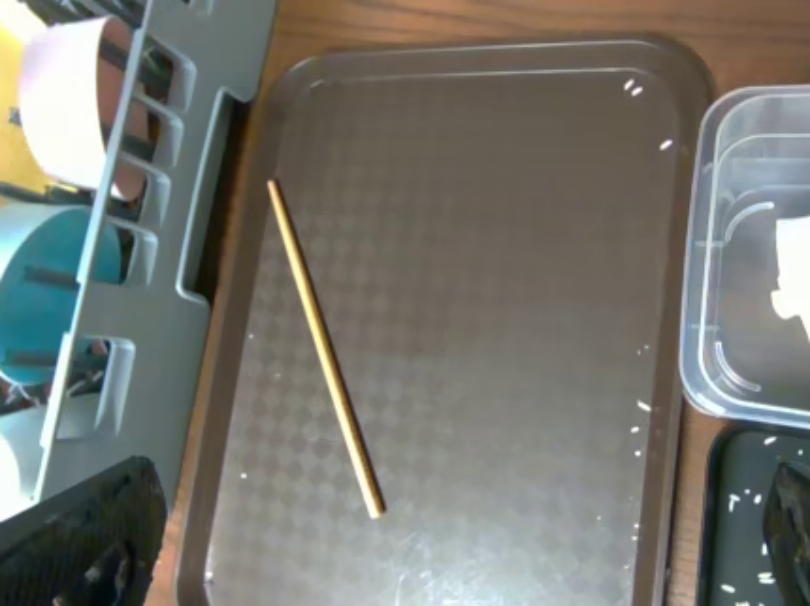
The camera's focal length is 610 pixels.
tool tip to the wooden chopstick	30.2 centimeters
